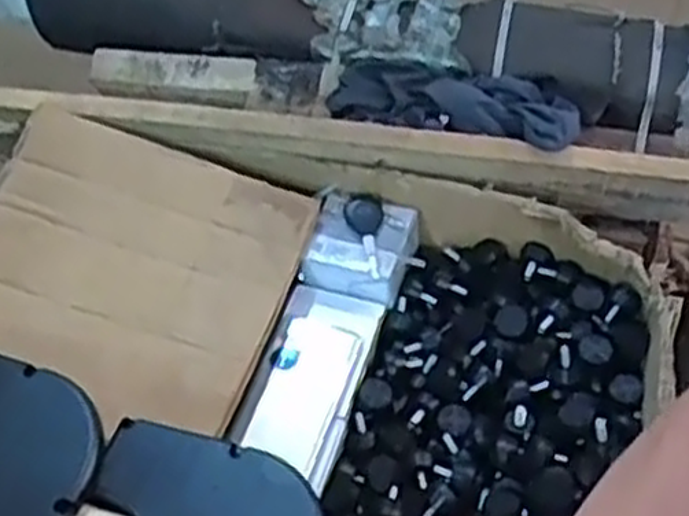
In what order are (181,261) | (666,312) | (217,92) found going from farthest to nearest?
(217,92), (181,261), (666,312)

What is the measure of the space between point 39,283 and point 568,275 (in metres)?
0.442

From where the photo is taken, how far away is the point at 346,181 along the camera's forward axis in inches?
34.39

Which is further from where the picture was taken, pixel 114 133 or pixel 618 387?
pixel 114 133

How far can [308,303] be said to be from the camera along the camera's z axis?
869 millimetres

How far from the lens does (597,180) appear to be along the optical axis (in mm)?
822

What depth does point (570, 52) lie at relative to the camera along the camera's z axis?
874 millimetres

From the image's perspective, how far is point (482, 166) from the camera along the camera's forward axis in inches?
32.87

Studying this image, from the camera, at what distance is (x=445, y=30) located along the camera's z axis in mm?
907

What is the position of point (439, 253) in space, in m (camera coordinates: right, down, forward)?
(0.088, -0.004, 0.886)

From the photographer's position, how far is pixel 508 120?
834mm

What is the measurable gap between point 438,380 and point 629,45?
359 millimetres

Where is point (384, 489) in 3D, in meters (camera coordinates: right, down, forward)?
(0.032, 0.177, 0.761)

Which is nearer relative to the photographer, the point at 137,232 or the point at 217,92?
the point at 137,232

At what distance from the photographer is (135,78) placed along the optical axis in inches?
39.36

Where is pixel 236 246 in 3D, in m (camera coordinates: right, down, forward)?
(-0.090, -0.011, 0.833)

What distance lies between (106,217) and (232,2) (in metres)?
0.275

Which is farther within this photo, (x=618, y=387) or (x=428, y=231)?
(x=428, y=231)

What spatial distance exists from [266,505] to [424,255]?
322 millimetres

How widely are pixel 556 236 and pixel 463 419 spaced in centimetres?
18.2

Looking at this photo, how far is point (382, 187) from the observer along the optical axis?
86.9cm

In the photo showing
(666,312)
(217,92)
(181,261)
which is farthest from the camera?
(217,92)

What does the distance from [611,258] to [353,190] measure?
0.785ft
